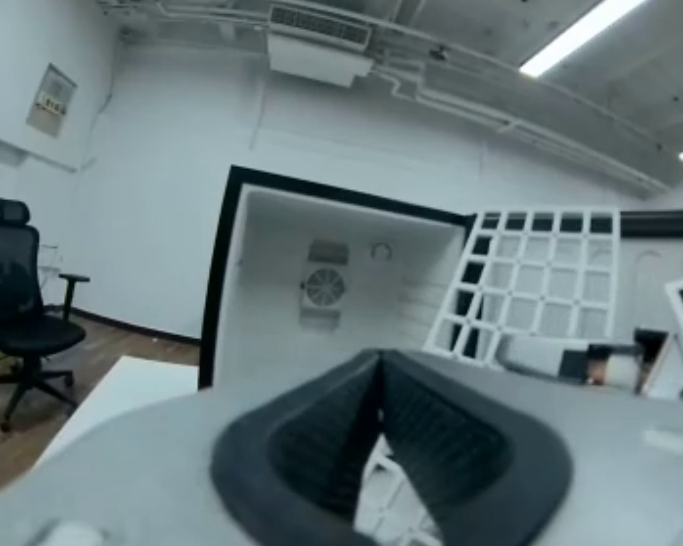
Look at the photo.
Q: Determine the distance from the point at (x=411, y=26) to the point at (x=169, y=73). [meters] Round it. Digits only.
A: 2.8
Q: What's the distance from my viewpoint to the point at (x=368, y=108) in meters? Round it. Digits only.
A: 3.0
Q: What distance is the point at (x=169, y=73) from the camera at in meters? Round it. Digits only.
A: 2.6
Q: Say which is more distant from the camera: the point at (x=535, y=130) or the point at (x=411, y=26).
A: point at (x=535, y=130)
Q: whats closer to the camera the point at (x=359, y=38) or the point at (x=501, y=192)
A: point at (x=359, y=38)
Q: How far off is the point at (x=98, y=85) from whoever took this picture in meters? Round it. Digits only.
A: 2.4
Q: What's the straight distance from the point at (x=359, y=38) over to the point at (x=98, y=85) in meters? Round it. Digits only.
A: 2.9
